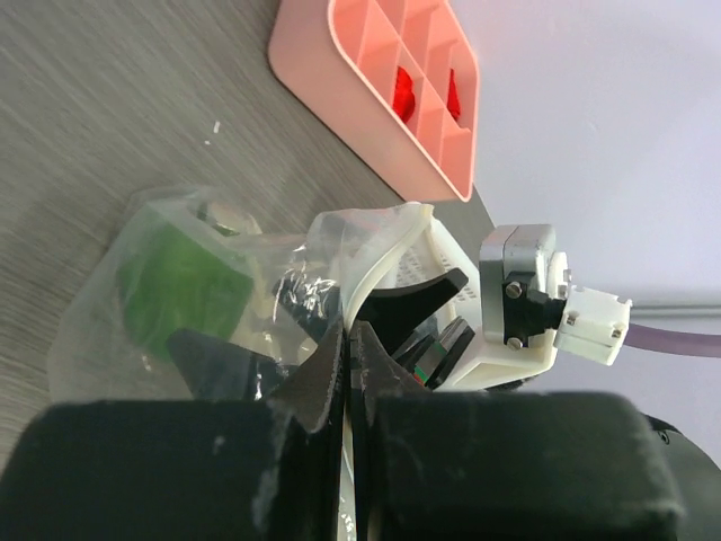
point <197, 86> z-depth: 340 millimetres
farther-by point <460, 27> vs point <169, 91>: 265 millimetres
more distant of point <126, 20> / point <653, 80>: point <653, 80>
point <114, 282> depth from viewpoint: 269 millimetres
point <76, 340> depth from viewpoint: 255 millimetres
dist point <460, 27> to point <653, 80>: 271 millimetres
